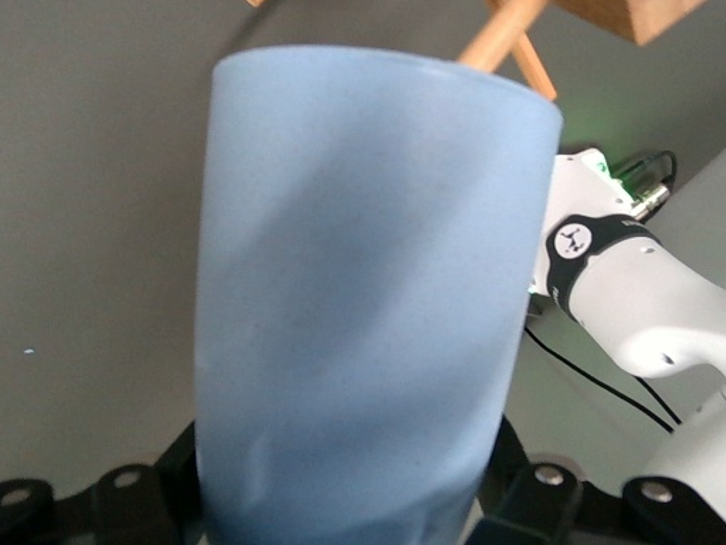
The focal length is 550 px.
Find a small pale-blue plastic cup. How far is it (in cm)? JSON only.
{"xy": [373, 193], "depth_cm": 8.2}
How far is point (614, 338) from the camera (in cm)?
48.2
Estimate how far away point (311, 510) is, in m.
0.10
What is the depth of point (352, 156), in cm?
8.1
